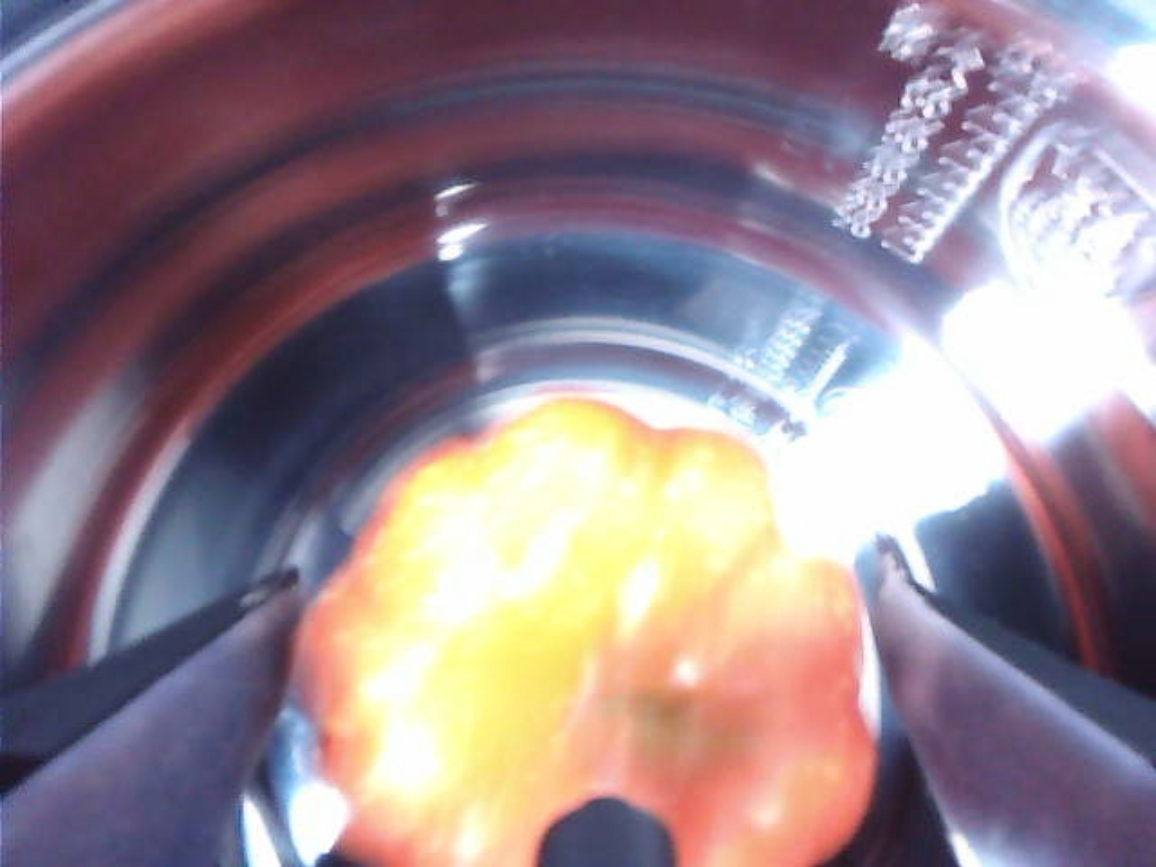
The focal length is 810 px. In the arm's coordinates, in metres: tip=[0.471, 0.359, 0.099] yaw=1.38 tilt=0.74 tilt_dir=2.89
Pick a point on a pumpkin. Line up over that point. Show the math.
Pumpkin: pixel (587, 633)
Spot straight below the gripper: (591, 588)
Offset right in the picture ≈ -0.002 m
Offset up in the picture ≈ -0.011 m
Picture right, in the arm's axes = (cos(yaw), sin(yaw)) = (cos(1.38), sin(1.38)) = (0.190, 0.982)
Picture up, in the arm's axes = (-sin(yaw), cos(yaw)) = (-0.982, 0.190)
Move = offset right × picture right + offset up × picture up = -0.002 × (0.190, 0.982) + (-0.011) × (-0.982, 0.190) = (0.010, -0.004) m
Target = tip + move = (0.471, 0.359) + (0.010, -0.004) = (0.481, 0.355) m
Distance to move = √(0.010² + (-0.004)²) = 0.011 m
Lined up before the move (within 0.02 m)? 0.011 < 0.02, so yes
